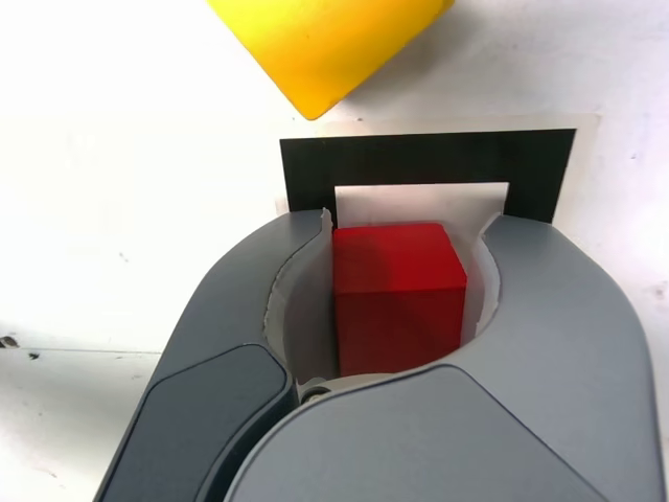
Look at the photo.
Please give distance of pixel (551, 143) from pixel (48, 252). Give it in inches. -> About 8.1 inches, straight-line.
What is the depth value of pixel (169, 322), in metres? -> I'd estimate 0.197 metres.
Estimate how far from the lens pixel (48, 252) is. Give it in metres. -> Pixel (48, 252) sits about 0.179 metres away.
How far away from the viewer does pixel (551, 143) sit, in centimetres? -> Maybe 13.3 centimetres.
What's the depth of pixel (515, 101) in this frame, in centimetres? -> It's 12.7 centimetres away.
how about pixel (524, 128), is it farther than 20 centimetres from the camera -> Nope
